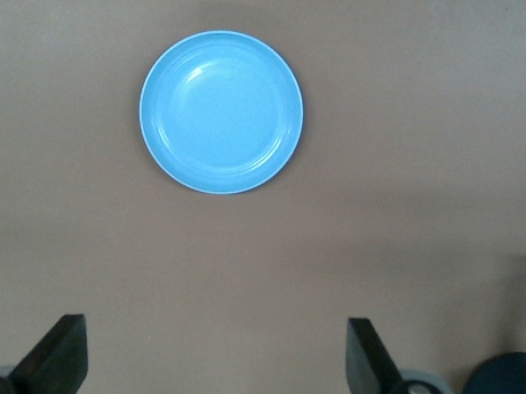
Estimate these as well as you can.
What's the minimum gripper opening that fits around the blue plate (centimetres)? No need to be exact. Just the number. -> 20
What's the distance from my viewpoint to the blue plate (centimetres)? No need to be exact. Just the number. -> 55
